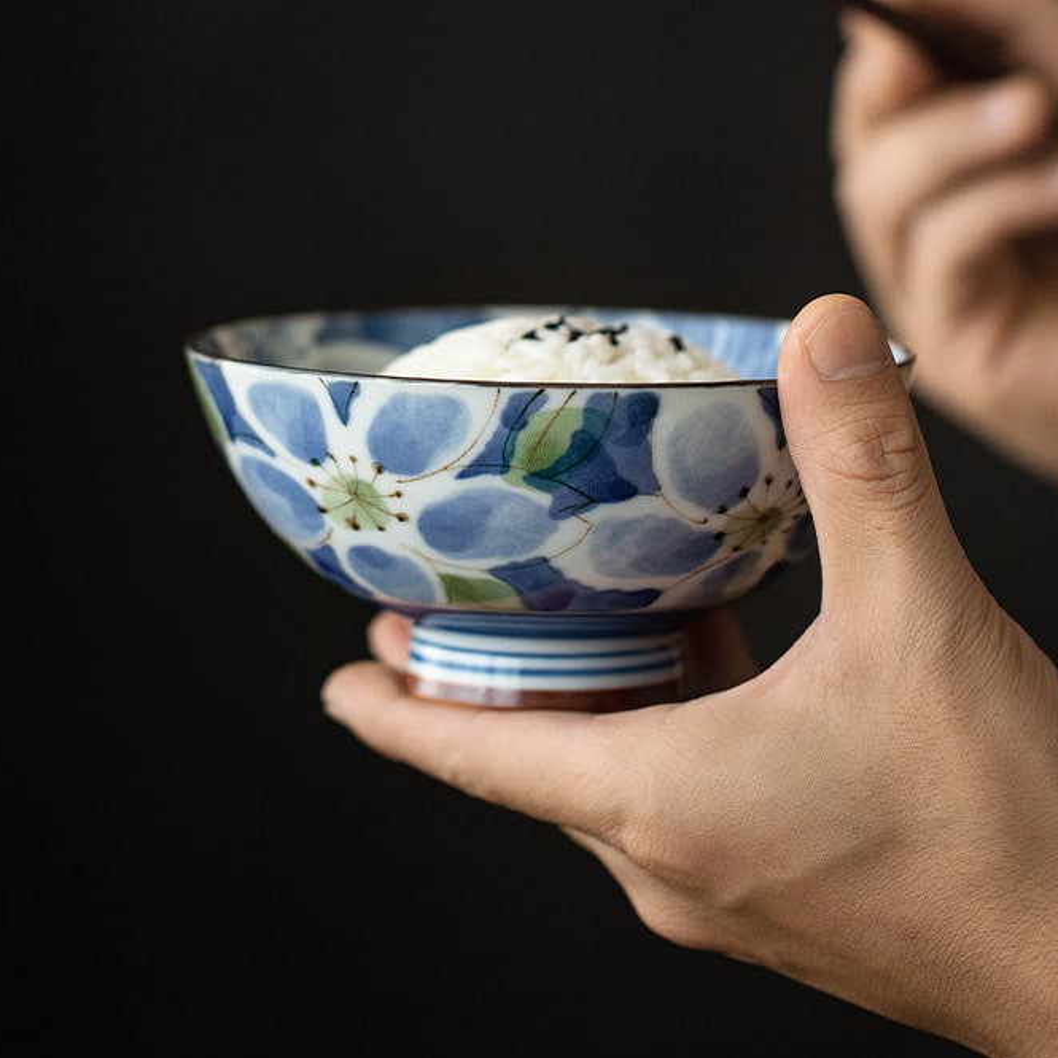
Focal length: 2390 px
Between point (492,530) and the bowl rim, the nearer to the camera turns out to be point (492,530).
From where the picture was taken, the ceramic bowl seen at (509,497) is about thirty-six centimetres away.
The bowl foot appears at a camera distance of thirty-nine centimetres.
The brown ring on bowl base appears at a camera distance of thirty-nine centimetres.
Relative to the camera, point (947,716) sits at a depth of thirty-five centimetres.
